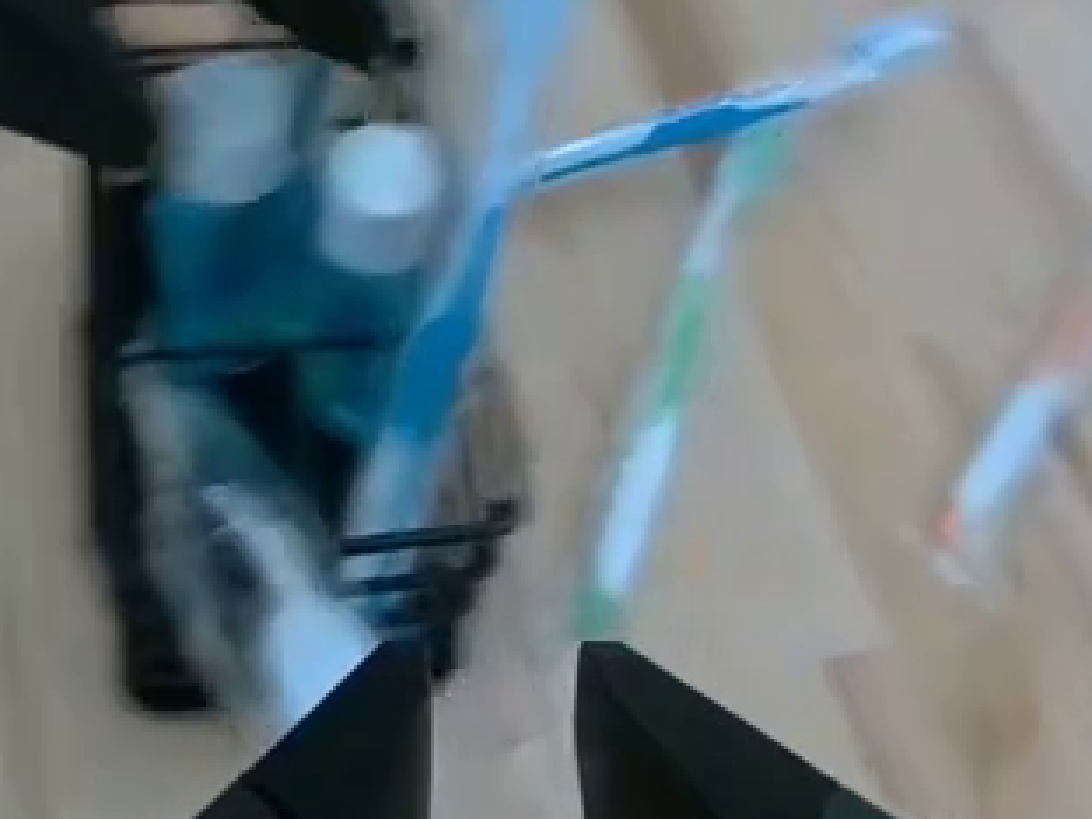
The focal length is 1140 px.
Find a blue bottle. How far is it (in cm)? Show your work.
Position in the image: (229, 211)
Edges: (227, 57), (227, 341)
Size in the image = 341 − 57 = 284 px
True size ≈ 5.3 cm
Distance = focal length × true size / size in the image = 1140 × 5.3 / 284 = 21.3 cm
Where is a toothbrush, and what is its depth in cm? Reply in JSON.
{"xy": [750, 173], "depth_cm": 35.6}
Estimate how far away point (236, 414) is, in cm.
21.2
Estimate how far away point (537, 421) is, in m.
0.317
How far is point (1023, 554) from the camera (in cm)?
31.7
